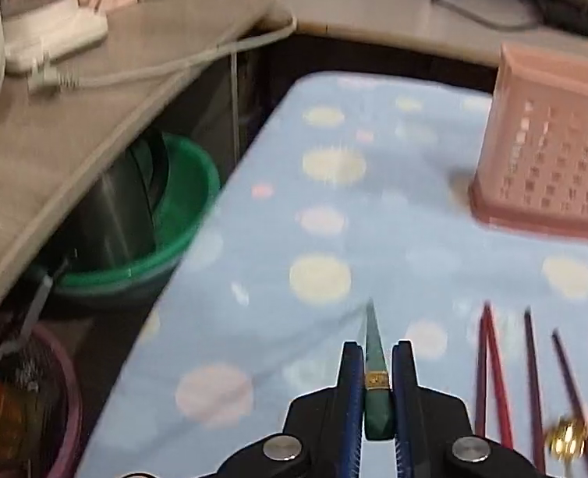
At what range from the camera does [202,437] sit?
0.859 feet

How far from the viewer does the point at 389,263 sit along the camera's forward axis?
35.8 cm

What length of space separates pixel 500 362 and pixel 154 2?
2.119 ft

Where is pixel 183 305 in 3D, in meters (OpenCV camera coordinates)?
(-0.079, 0.046, 0.332)

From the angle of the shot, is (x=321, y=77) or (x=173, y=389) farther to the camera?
(x=321, y=77)

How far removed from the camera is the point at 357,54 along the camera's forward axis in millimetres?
703

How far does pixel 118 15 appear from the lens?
587mm

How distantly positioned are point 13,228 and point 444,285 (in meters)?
0.312

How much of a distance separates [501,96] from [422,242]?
13.2 centimetres

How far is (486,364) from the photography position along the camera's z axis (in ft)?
0.953

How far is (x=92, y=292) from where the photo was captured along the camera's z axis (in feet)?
1.805

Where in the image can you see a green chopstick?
[374,384]

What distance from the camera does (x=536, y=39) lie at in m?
0.656

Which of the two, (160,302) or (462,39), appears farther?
(462,39)

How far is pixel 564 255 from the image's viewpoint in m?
0.358

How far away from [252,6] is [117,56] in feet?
0.707

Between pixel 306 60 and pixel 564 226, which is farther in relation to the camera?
pixel 306 60

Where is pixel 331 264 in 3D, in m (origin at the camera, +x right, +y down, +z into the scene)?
(0.028, 0.019, 0.358)

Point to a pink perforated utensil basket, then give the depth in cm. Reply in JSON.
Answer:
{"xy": [579, 150], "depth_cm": 31.8}
